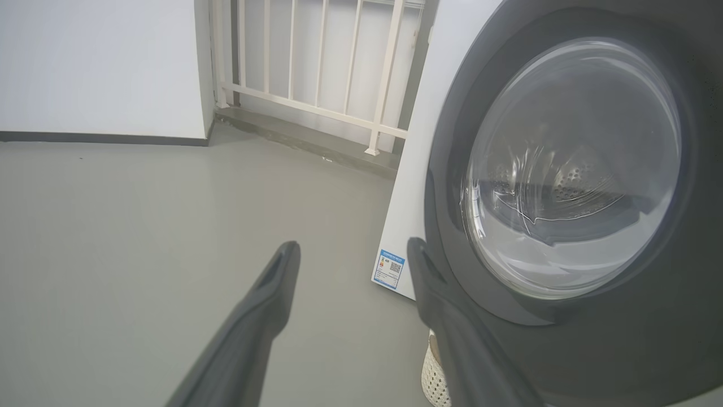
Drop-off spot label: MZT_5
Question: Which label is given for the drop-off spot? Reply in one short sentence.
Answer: The drop-off spot is labelled MZT_5.

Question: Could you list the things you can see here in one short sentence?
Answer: I can see a front-loading washing machine with a blue and white label, a white railing, white walls, a grey floor, part of a pale holed basket-like object, and two gripper fingers.

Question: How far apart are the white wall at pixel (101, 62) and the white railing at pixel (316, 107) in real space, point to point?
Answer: 3.4 feet

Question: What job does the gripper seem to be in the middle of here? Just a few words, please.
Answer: Possibly doing laundry

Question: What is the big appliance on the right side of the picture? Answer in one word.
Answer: Washer

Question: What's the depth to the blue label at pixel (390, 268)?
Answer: 2.4 feet

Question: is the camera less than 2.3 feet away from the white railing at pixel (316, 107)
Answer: nope

